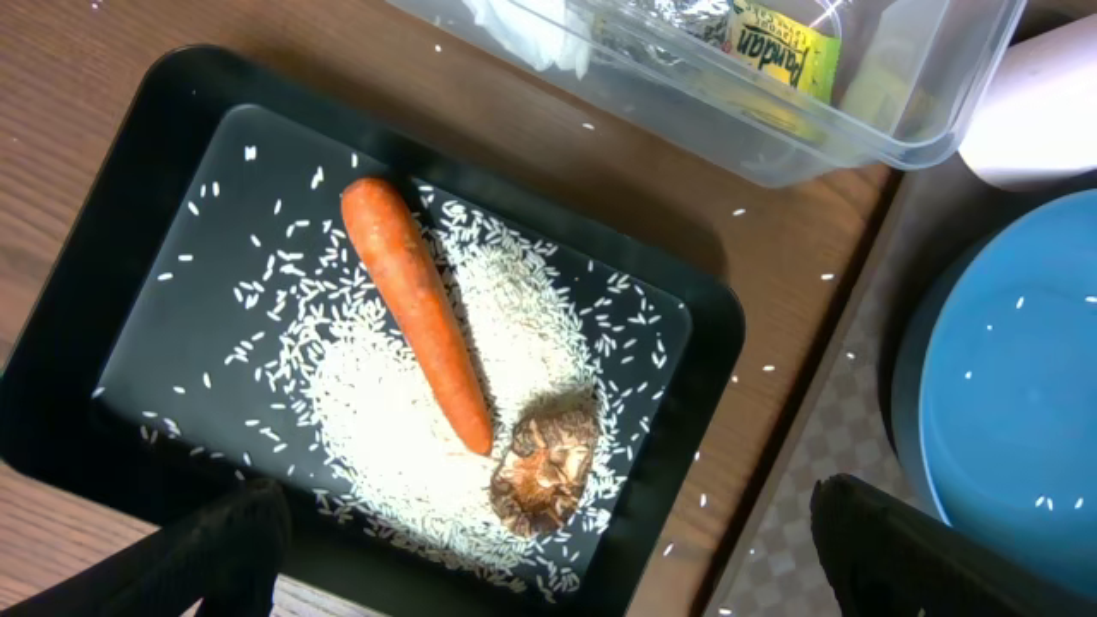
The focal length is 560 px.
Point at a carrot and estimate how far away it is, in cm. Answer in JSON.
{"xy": [383, 230], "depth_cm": 24.0}
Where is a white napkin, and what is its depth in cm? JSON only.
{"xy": [520, 35], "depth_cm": 24.2}
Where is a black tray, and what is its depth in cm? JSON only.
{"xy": [211, 101], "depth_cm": 25.2}
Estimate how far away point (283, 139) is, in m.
0.262
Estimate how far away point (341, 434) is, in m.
0.265
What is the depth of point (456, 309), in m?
0.269
